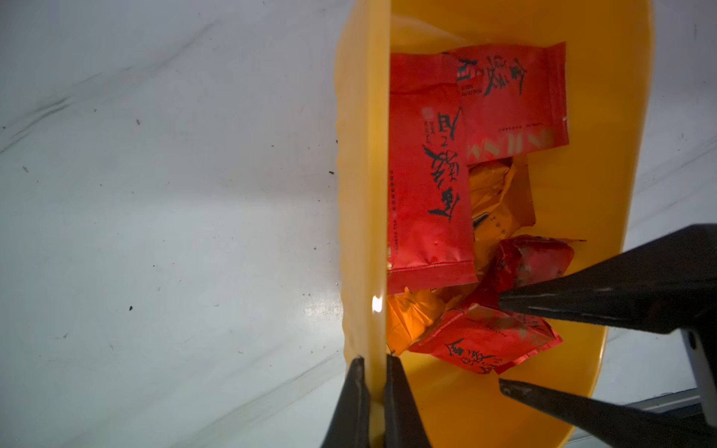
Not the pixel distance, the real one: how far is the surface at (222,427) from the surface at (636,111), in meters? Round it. 0.36 meters.
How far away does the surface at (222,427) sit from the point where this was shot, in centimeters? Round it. 21 centimeters.
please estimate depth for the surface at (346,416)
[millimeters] 62 millimeters.
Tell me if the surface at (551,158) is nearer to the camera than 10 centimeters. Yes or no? No.
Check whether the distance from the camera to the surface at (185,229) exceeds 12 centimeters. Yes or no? Yes.
